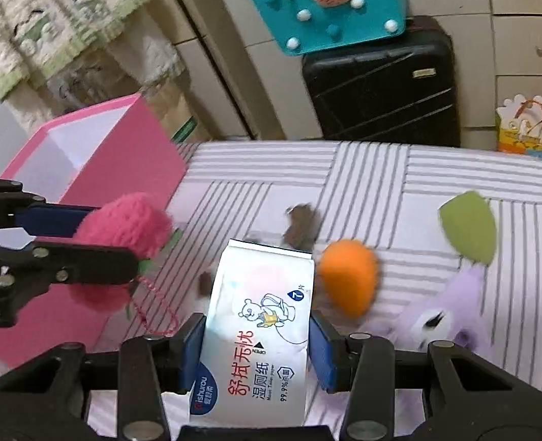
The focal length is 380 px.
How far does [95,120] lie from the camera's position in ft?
1.30

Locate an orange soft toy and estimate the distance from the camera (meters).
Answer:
(348, 283), 0.229 meters

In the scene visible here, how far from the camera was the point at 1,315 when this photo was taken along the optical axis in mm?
110

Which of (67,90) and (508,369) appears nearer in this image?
(508,369)

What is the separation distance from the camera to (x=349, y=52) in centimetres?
73.8

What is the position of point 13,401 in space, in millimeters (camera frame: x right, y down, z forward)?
(-52, 37, 58)

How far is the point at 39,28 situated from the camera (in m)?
0.74

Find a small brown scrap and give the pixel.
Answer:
[302,225]

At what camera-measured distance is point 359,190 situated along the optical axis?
31.2 centimetres

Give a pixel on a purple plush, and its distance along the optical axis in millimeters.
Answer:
(443, 316), 185 millimeters

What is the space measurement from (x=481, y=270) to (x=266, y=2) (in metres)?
0.69

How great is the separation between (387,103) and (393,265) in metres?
0.62

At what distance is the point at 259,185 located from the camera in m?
0.36

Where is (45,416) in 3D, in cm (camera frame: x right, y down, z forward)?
(-4.3, 3.7, 5.6)

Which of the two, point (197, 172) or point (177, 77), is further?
point (177, 77)

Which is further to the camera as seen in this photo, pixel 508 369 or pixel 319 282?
pixel 319 282

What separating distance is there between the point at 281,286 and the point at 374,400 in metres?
0.09

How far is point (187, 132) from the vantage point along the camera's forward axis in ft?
3.94

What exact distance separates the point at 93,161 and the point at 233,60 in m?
1.04

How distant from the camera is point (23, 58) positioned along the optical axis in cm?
74.7
